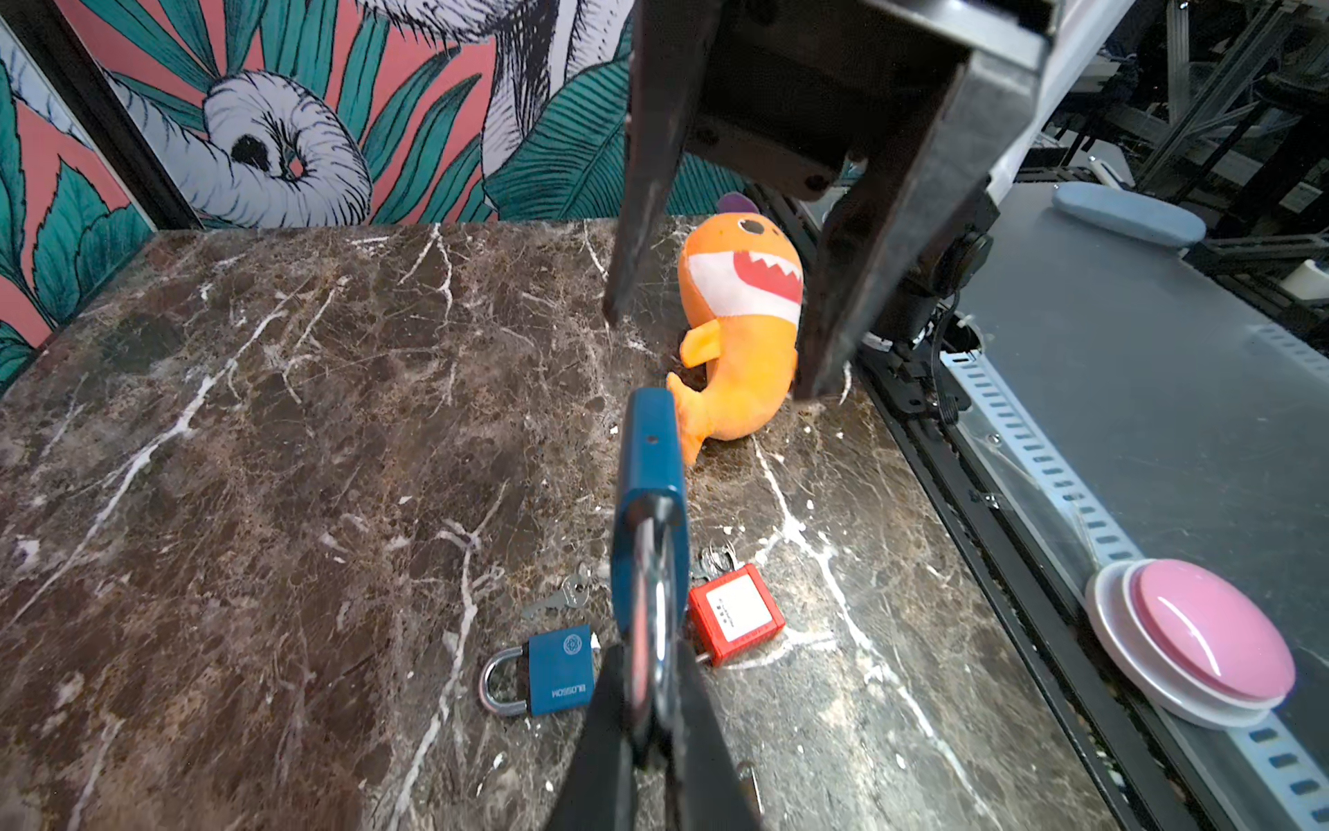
Does a 26 mm opening suffice to grasp the red padlock at (731, 604) across its width? (yes/no) Answer: No.
What distance is the red padlock at (731, 604) from the camera at (mm)? No need to be exact. Number only. Answer: 276
Of the orange plush shark and the blue padlock at (561, 676), which is a longer way from the camera? Answer: orange plush shark
